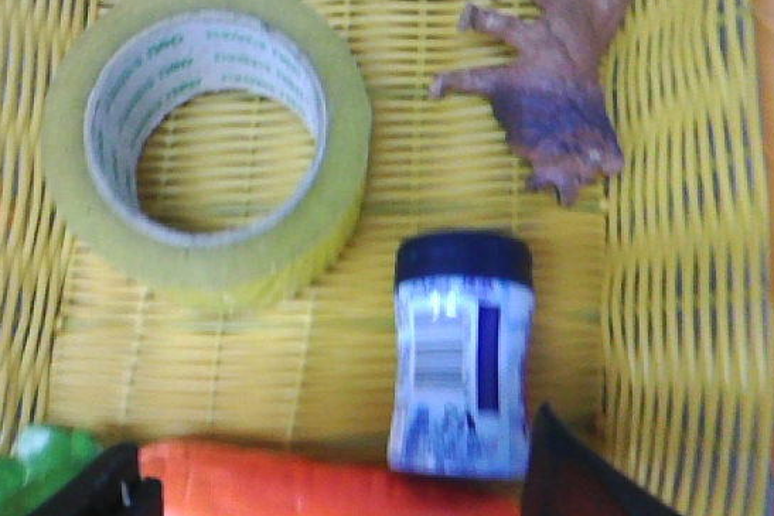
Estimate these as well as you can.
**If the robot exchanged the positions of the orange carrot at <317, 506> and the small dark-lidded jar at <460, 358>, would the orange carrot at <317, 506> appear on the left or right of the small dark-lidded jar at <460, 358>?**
Right.

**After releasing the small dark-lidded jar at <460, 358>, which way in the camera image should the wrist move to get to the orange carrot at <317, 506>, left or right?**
Left.

